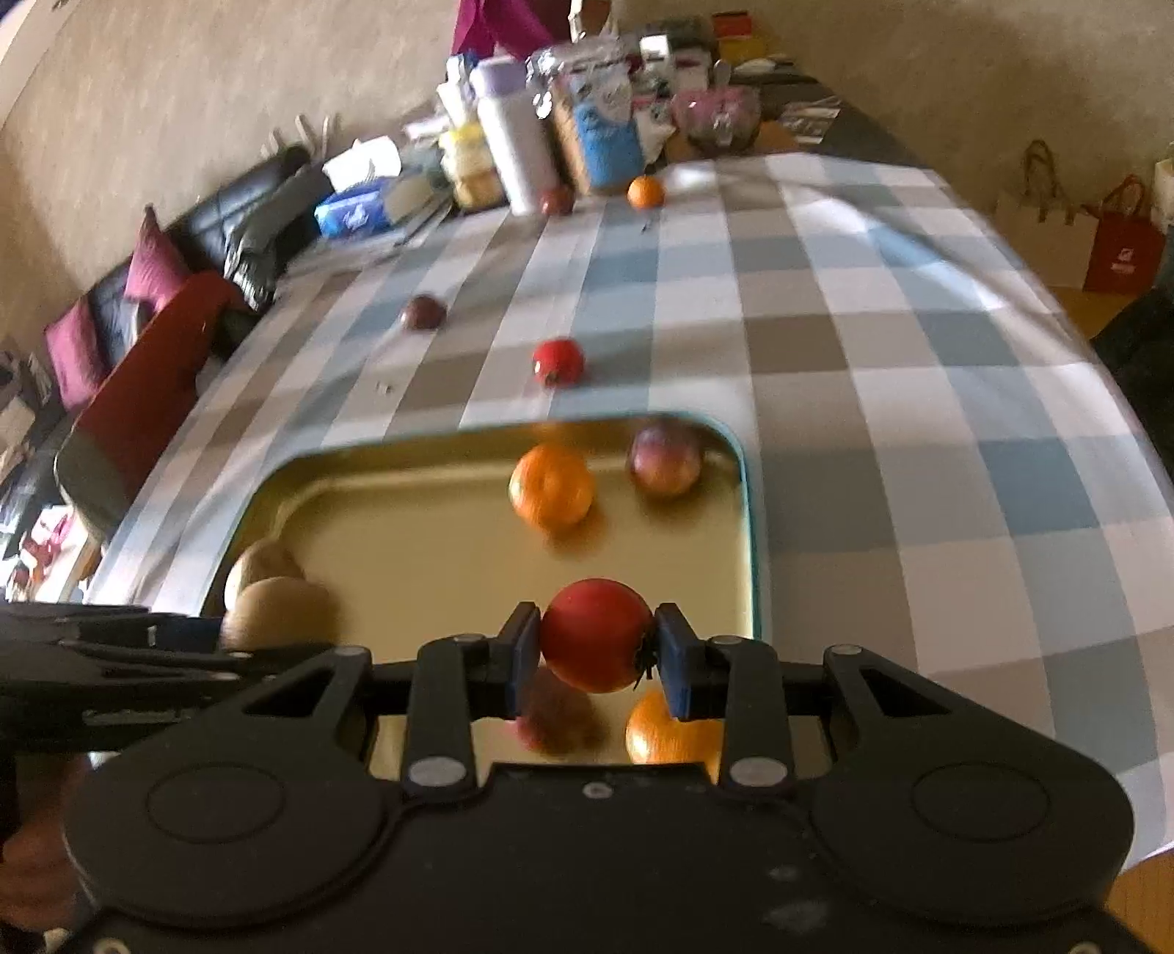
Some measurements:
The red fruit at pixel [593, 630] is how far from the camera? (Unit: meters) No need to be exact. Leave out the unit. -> 0.13
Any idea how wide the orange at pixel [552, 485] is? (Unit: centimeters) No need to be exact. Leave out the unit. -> 4
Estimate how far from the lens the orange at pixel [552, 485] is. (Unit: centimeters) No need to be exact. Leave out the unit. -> 26
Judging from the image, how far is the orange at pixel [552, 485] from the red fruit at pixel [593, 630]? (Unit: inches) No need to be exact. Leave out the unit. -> 5
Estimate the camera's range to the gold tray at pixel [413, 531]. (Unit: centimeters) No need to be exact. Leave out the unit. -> 30
